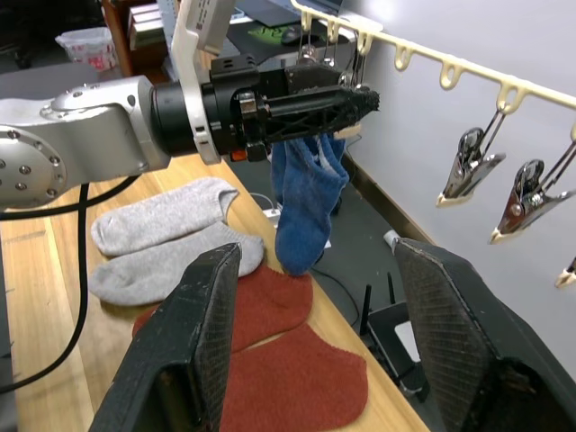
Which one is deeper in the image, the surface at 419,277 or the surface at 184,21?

the surface at 184,21

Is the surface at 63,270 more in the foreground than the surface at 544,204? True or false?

false

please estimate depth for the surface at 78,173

approximately 0.214 meters

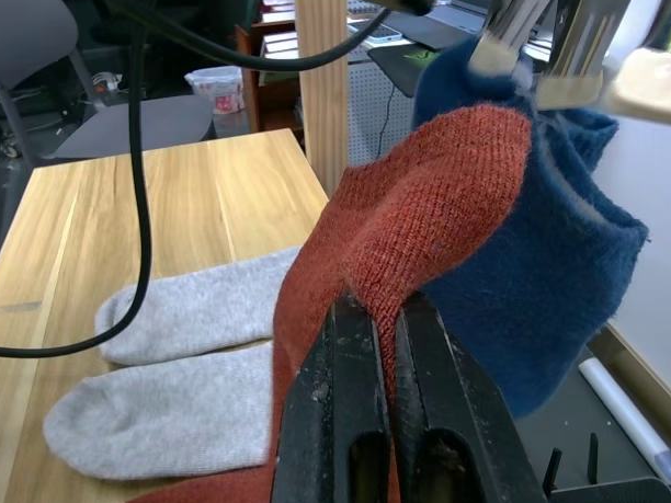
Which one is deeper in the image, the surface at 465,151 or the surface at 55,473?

the surface at 55,473

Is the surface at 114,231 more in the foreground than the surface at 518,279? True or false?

false

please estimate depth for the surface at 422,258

approximately 0.080 meters

